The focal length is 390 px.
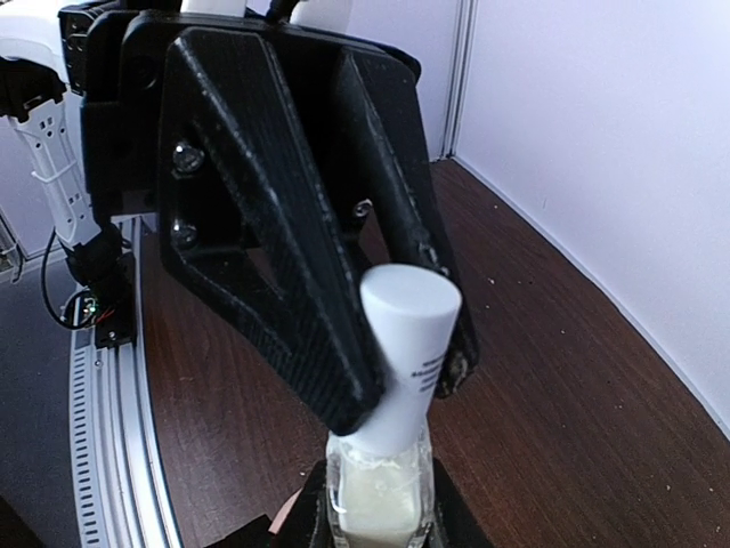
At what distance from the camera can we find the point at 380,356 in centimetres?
5.5

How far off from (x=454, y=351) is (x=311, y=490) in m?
0.042

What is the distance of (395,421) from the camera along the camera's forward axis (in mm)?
60

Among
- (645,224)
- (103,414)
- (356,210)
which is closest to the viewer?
(356,210)

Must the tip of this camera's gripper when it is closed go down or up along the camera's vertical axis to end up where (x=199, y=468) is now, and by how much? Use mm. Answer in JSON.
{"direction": "down", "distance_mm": 167}

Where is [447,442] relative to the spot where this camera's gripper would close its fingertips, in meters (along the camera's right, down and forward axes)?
(0.087, 0.141, 0.317)

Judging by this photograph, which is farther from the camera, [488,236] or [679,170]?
[488,236]

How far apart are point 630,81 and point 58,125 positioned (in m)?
0.764

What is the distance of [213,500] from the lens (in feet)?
1.129

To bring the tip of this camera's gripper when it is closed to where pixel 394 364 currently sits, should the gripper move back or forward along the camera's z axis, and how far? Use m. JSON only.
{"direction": "back", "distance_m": 0.037}

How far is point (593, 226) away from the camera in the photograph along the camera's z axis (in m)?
0.608

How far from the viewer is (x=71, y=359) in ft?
1.452

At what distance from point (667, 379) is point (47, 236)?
44.75 inches

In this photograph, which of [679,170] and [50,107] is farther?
[679,170]

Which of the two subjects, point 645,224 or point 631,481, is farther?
point 645,224

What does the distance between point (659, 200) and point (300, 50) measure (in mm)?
605

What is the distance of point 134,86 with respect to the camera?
6.8cm

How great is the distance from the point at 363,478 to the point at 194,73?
0.081m

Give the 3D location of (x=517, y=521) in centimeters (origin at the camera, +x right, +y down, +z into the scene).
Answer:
(16.0, 27.1, 33.9)

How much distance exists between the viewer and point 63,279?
0.552m

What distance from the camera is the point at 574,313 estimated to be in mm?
551

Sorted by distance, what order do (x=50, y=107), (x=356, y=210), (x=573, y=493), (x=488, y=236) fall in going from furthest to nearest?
(x=488, y=236) → (x=573, y=493) → (x=50, y=107) → (x=356, y=210)

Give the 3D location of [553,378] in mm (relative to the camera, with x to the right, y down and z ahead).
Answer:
(247, 144, 469)

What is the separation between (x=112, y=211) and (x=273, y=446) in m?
0.373

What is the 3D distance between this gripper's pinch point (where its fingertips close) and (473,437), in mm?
369

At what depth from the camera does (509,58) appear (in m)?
0.650

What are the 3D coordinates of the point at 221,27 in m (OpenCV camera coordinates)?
(-0.032, -0.053, 0.069)
